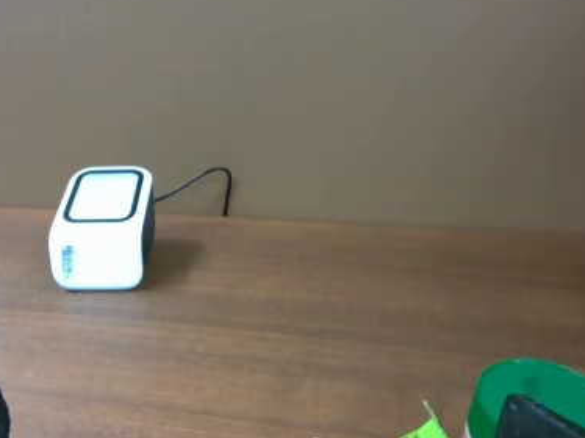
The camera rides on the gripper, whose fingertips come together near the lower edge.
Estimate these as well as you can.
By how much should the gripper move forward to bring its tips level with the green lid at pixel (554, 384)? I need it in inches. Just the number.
4.9
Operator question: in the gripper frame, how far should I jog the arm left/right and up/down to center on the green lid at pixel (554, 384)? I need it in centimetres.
14.8 to the right; 10.0 down
